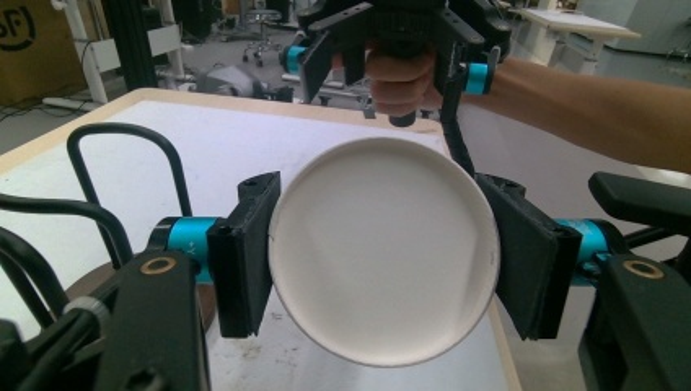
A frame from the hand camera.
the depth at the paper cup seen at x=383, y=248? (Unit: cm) 7.9 cm
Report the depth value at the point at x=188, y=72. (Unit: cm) 253.8 cm
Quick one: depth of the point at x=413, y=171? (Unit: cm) 7.8 cm
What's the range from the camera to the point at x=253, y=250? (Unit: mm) 75 mm
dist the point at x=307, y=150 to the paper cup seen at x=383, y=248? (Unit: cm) 42.3 cm
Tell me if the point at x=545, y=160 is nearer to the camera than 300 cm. yes
